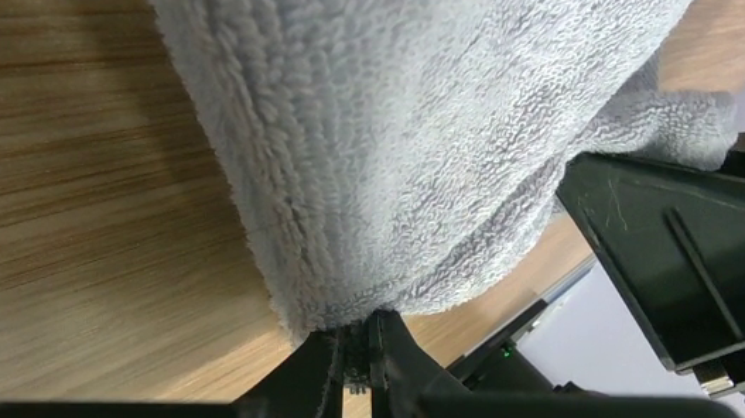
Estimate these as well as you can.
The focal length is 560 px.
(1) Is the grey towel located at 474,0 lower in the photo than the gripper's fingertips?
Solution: no
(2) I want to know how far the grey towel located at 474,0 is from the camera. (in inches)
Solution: 3
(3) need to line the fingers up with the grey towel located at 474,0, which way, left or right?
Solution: right
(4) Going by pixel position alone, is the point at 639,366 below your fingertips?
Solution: yes
